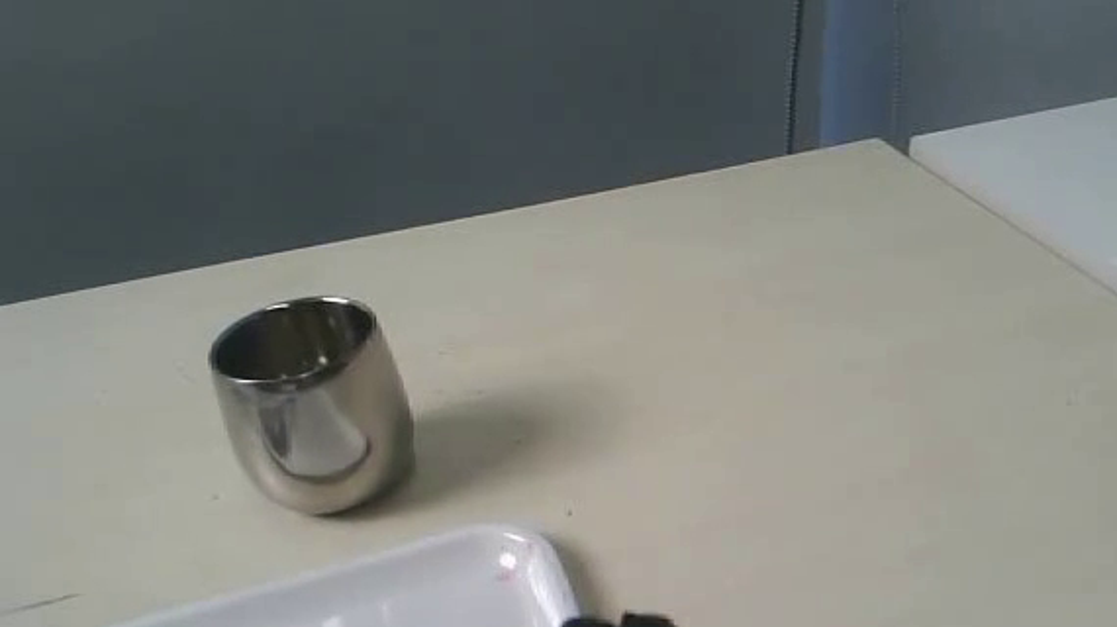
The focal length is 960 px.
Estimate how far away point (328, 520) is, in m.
0.409
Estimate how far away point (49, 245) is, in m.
0.714
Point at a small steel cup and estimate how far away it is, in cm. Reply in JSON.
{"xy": [306, 381], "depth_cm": 36.7}
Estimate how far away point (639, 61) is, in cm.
80.4
